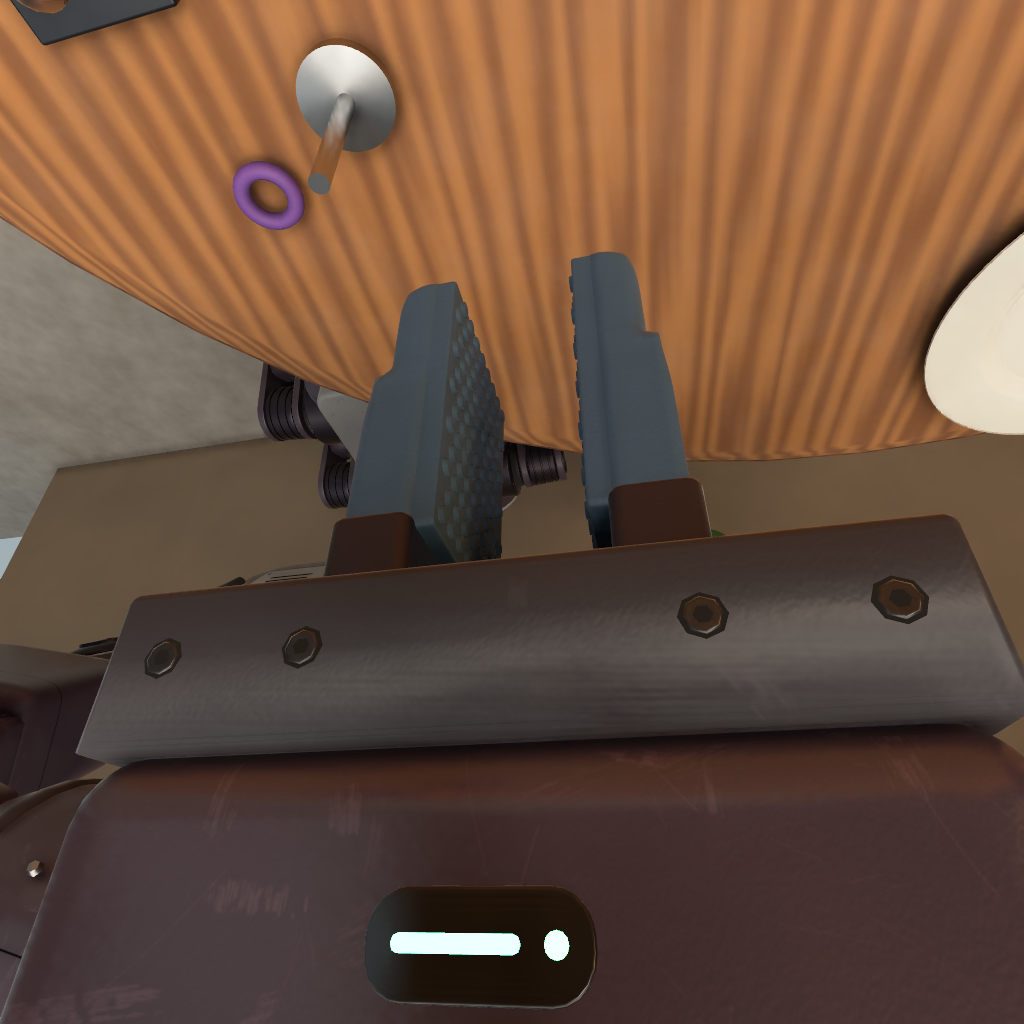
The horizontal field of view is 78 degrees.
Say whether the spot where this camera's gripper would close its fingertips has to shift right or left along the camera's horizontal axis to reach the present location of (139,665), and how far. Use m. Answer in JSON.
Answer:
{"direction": "left", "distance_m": 0.048}

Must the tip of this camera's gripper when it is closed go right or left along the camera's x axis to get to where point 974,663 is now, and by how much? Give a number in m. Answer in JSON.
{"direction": "right", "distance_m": 0.036}

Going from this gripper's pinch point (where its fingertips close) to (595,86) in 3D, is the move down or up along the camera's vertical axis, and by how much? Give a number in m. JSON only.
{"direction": "up", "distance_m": 0.193}

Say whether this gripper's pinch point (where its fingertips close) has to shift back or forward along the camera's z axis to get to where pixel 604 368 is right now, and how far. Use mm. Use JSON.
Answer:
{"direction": "back", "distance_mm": 35}

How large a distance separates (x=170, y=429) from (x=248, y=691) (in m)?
2.159

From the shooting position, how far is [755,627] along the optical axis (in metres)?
0.061

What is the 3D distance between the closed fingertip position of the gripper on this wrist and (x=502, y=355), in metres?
0.379

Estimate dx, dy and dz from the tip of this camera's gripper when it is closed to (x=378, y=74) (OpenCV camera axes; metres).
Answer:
(-0.073, -0.192, 0.199)

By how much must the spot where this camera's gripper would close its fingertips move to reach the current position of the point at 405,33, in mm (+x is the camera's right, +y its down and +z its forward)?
(-58, -207, 191)

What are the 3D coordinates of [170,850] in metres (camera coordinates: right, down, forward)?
(-0.033, 0.032, 0.061)

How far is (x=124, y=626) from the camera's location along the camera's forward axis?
0.078m

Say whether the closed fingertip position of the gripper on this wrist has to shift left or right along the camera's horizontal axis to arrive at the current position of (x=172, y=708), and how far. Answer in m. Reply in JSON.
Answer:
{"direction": "left", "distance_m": 0.042}

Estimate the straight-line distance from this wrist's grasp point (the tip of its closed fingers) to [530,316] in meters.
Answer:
0.354

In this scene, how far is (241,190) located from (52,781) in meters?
0.489

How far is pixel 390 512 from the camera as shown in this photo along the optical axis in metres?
0.086

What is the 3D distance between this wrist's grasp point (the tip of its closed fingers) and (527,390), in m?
0.405

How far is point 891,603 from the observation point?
59 mm

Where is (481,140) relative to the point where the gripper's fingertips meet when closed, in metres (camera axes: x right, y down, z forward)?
(-0.022, -0.179, 0.233)

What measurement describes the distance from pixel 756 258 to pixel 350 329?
29.1cm

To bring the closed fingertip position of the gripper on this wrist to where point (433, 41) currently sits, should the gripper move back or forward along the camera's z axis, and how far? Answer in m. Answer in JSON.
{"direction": "forward", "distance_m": 0.194}
